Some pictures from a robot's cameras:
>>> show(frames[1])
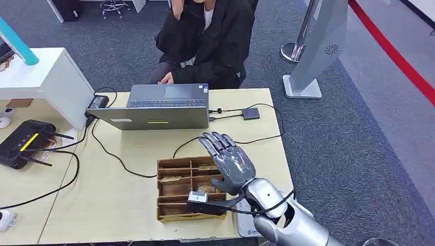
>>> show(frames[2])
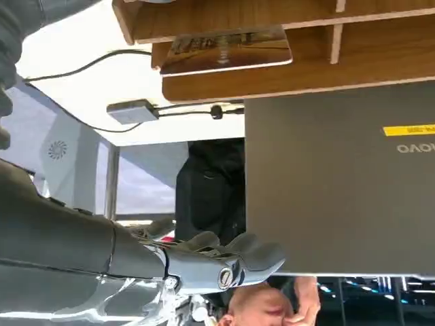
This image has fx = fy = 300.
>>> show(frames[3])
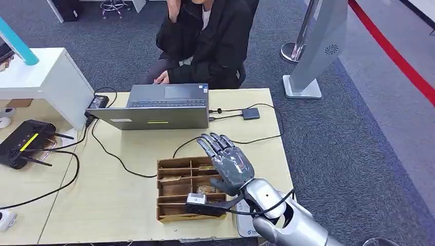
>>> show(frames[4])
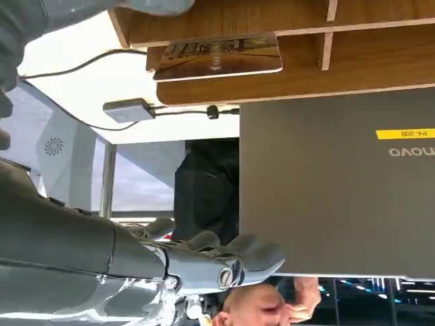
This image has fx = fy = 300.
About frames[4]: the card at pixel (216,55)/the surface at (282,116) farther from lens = The surface at (282,116)
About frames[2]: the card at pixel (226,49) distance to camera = 5 inches
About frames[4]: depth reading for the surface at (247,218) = 11 inches
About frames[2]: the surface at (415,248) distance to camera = 9 inches
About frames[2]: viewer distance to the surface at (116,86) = 16 inches
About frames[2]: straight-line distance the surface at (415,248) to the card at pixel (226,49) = 9 inches
